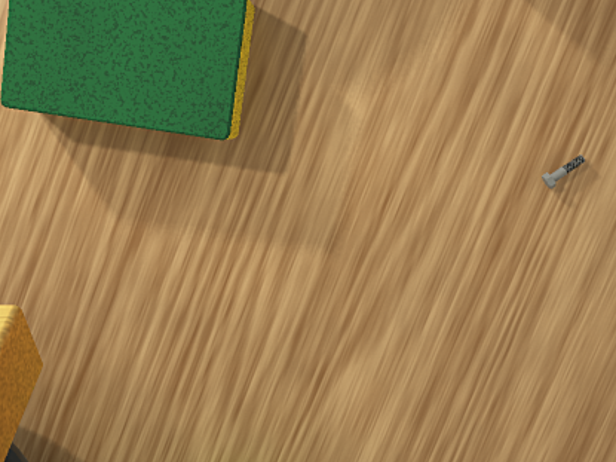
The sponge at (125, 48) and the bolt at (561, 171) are 9.0 in apart.
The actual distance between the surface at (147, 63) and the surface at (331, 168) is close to 4.2 in.
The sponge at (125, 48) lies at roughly 13.2 in from the camera.
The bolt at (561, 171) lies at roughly 14.4 in from the camera.
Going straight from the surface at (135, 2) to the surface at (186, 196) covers 4.0 in.
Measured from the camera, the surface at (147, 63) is 13.3 in away.
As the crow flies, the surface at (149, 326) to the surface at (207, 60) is 5.9 in.
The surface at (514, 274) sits 15.0 in from the camera.
